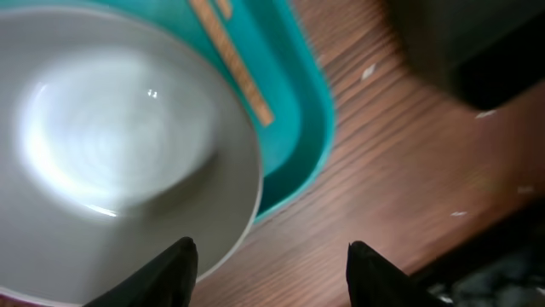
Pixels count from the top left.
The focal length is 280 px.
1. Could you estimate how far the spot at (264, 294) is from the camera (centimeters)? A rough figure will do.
21 centimeters
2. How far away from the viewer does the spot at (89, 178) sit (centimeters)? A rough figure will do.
14 centimeters
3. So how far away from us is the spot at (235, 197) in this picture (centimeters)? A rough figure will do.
13 centimeters
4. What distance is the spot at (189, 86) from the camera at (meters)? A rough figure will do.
0.14 meters
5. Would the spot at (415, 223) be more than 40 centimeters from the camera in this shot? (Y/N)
N
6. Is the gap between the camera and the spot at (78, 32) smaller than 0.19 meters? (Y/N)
Y
